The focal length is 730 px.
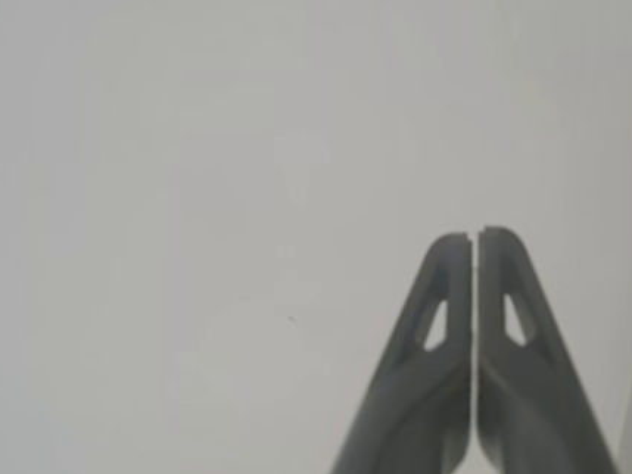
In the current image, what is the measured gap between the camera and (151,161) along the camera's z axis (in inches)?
23.68

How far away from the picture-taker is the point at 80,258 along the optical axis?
656mm

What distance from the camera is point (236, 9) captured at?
525mm

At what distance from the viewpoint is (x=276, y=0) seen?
1.692 ft

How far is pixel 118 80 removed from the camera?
0.567 metres

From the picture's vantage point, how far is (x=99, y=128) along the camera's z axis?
591mm

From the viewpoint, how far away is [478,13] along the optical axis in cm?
50.1

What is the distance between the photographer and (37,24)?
0.550m
